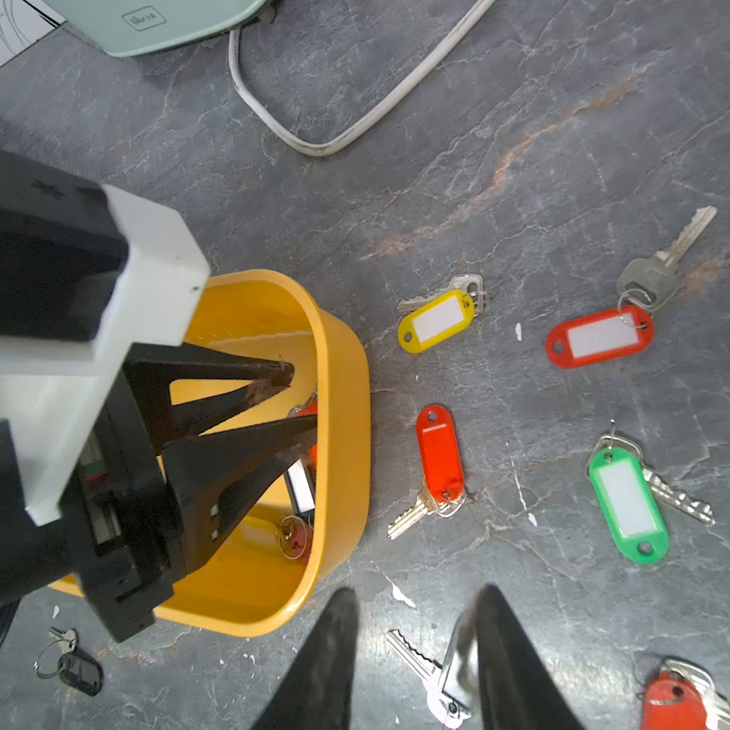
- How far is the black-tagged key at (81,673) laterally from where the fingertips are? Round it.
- left by 27 cm
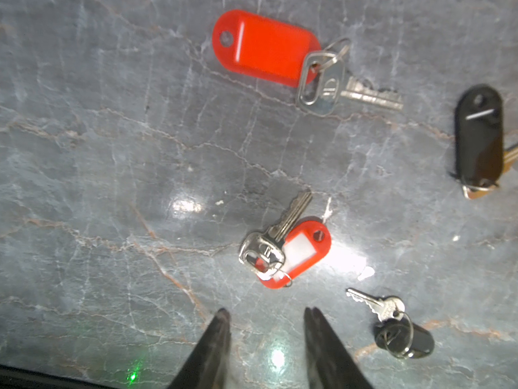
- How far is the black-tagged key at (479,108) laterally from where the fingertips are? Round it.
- right by 11 cm
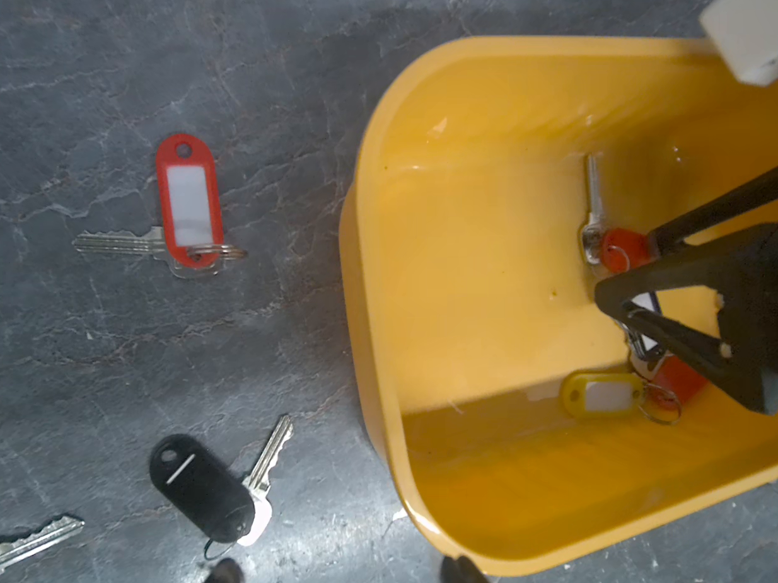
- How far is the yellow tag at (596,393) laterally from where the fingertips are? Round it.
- right by 13 cm
